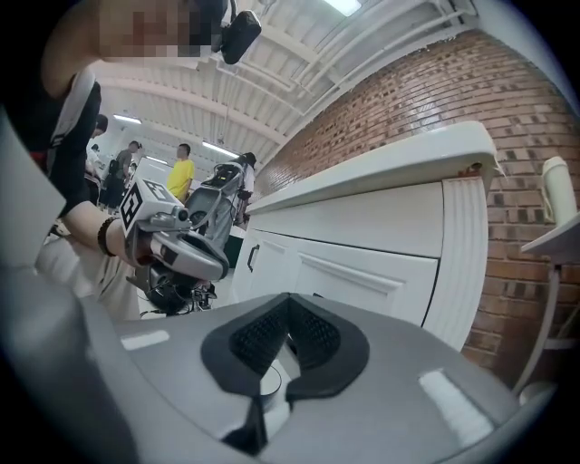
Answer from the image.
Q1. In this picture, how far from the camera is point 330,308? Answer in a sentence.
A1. In camera coordinates, point 330,308 has a depth of 8cm.

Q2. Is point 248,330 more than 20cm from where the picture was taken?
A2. no

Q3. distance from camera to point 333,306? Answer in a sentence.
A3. Looking through the camera, point 333,306 is about 8cm away.

